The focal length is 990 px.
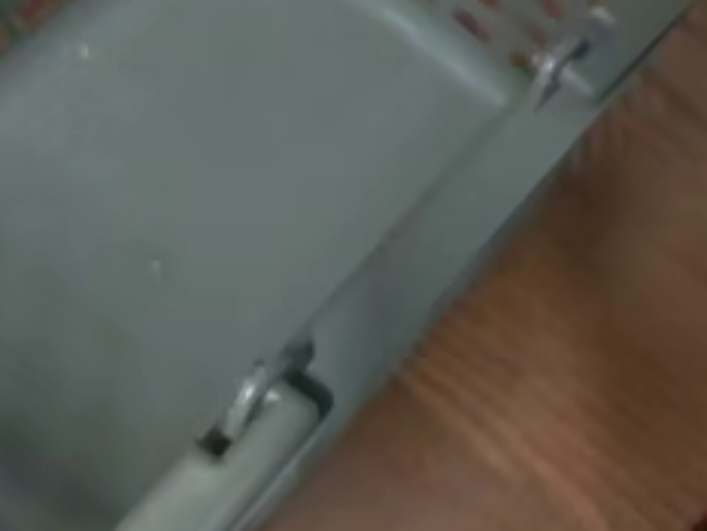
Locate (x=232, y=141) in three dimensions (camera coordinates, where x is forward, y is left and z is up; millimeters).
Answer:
(515, 56, 60)

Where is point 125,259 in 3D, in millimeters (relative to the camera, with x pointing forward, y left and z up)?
(495, 102, 2)

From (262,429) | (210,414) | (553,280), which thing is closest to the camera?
(262,429)

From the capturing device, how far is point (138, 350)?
1.568 feet

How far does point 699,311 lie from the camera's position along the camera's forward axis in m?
0.489

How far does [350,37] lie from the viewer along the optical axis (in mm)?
535

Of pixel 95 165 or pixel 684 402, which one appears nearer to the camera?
pixel 684 402

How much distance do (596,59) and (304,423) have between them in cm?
10.4

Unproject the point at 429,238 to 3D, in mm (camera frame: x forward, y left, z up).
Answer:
(214, -17, 6)

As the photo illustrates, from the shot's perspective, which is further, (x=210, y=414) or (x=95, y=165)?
(x=95, y=165)

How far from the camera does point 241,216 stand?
500 millimetres

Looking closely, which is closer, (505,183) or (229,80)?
(505,183)

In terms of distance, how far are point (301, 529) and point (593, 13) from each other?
303mm

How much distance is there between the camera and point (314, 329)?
0.679 ft

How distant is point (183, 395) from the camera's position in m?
0.469

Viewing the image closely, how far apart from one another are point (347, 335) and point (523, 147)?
0.058 meters

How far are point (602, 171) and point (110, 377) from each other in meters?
0.263

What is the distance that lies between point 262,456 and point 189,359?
0.939 feet

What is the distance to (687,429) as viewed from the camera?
46.6cm

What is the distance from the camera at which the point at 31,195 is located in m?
0.508

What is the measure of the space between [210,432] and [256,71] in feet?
1.176

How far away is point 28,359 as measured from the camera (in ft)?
1.570

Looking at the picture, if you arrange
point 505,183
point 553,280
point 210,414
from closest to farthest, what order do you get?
point 505,183
point 210,414
point 553,280
